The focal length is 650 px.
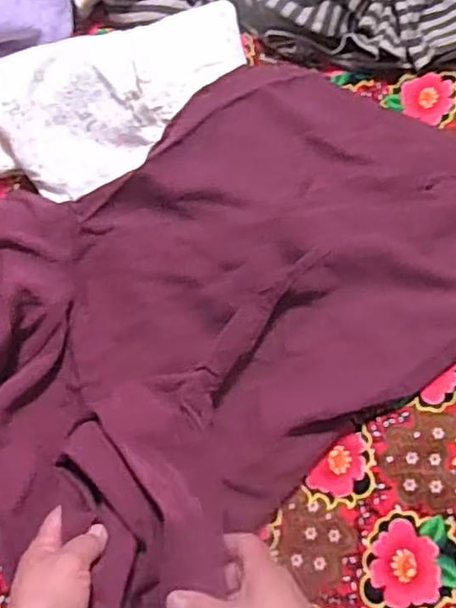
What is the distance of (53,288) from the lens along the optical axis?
56.4 centimetres

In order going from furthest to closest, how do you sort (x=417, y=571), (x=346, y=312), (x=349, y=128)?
(x=349, y=128), (x=346, y=312), (x=417, y=571)

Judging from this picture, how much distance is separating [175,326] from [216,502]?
0.489 ft

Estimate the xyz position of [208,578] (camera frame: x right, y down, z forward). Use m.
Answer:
(-0.014, 0.205, 0.497)

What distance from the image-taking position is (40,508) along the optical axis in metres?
0.521

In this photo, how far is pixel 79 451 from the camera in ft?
1.629

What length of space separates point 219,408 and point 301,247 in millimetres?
158

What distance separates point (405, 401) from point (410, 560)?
12.5 cm

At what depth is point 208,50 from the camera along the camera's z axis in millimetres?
610

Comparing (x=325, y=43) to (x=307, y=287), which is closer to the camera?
(x=307, y=287)

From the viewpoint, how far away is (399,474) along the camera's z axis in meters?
0.541

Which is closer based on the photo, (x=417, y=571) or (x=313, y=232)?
(x=417, y=571)

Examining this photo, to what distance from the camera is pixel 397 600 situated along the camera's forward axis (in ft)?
1.685

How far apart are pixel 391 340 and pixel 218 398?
0.523 feet

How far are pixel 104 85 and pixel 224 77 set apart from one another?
0.113 meters

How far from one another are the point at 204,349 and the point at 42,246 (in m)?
0.170

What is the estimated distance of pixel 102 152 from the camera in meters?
0.611

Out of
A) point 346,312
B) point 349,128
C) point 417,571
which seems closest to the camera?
point 417,571

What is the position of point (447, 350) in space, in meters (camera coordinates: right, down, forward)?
(0.191, 0.040, 0.565)

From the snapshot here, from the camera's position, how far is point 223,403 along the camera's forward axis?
21.98 inches

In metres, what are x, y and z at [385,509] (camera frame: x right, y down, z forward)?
(0.128, 0.165, 0.533)

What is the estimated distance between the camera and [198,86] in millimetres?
598

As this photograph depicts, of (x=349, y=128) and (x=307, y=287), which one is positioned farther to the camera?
(x=349, y=128)
